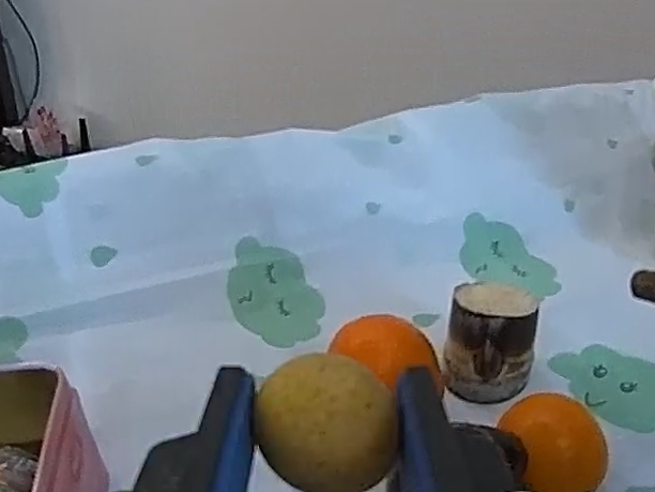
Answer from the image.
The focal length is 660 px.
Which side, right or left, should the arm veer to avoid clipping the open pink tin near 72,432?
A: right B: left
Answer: A: right
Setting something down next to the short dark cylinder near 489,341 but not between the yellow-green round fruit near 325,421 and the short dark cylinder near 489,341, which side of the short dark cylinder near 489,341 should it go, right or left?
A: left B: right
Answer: B: right
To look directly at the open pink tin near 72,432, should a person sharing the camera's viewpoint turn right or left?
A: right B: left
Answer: B: left
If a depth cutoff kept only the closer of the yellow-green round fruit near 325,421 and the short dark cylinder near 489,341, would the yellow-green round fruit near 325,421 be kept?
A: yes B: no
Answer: A: yes
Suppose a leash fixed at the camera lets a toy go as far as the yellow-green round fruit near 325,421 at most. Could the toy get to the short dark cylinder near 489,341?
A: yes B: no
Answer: B: no
